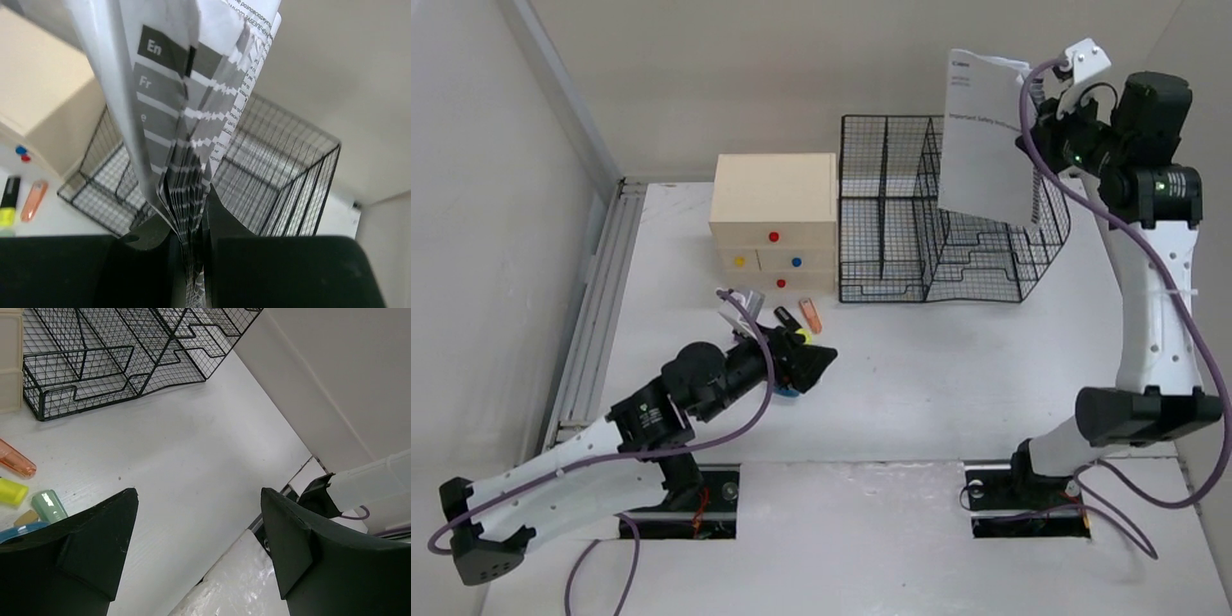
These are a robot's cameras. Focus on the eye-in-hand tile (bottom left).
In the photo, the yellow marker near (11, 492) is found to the left of the gripper.
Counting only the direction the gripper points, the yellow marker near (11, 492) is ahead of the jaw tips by 3.2 inches.
